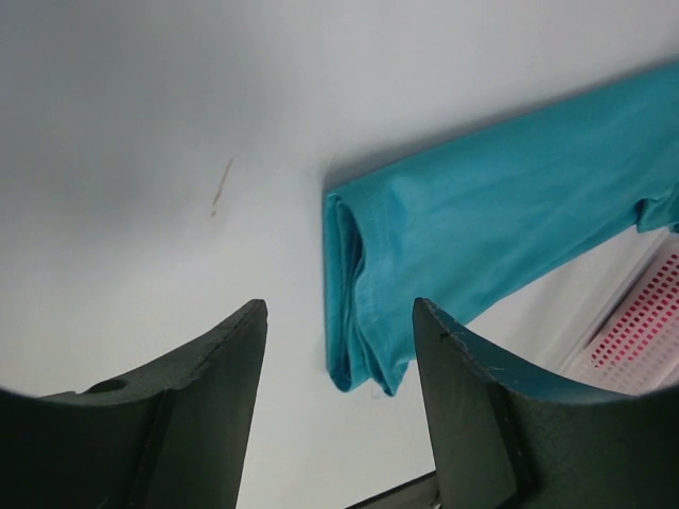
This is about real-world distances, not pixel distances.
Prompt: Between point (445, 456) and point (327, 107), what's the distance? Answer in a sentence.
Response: The real-world distance between point (445, 456) and point (327, 107) is approximately 13.4 centimetres.

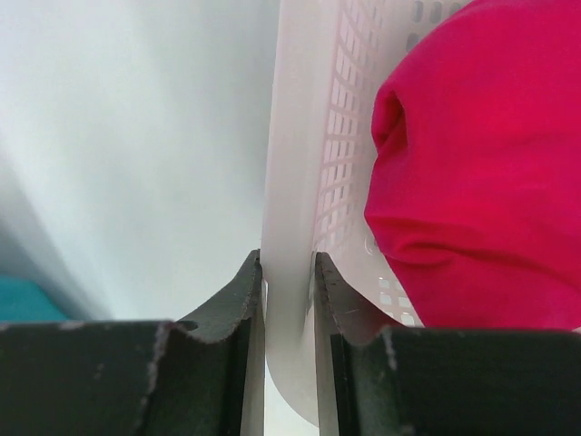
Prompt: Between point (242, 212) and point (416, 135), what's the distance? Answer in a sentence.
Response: The real-world distance between point (242, 212) and point (416, 135) is approximately 12.3 centimetres.

